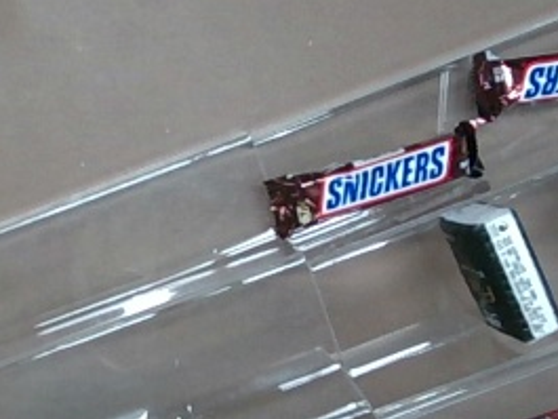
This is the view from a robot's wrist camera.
How far would I have to move to get from the spot at pixel 22,230 to the spot at pixel 150,116 in a straight line? [inches]
4.7 in.
How far into the scene is the spot at pixel 217,335, counting from the camera? [inches]
22.0 in.
Looking at this photo, what's the depth of the spot at pixel 388,7? [inches]
23.4 in.
I want to know how far the spot at pixel 91,340 is from the camera. [inches]
22.0 in.
Measure the spot at pixel 91,340 to the spot at pixel 112,236, straight line. [inches]
2.9 in.
Tell me the distance from the viewpoint to the spot at pixel 112,236. [inches]
22.4 in.
